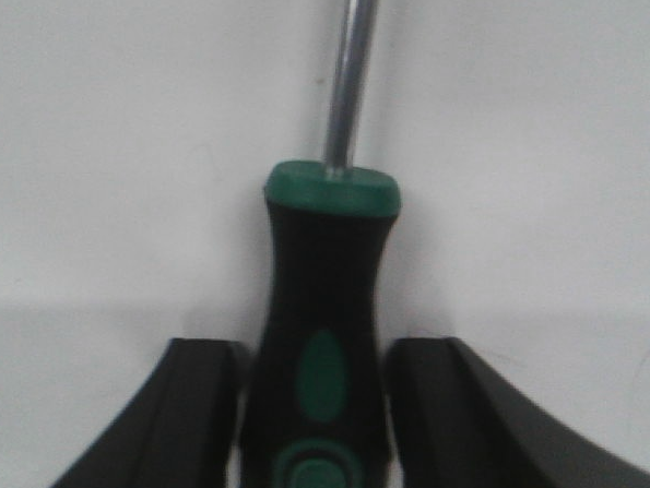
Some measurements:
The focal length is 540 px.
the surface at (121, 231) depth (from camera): 11.5 centimetres
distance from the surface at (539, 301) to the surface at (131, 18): 10.3 centimetres
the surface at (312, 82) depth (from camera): 10.8 centimetres
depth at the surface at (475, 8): 10.4 centimetres
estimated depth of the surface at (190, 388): 9.3 centimetres
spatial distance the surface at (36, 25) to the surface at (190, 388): 7.4 centimetres
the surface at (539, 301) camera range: 12.1 centimetres
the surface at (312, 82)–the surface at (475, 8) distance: 3.4 centimetres
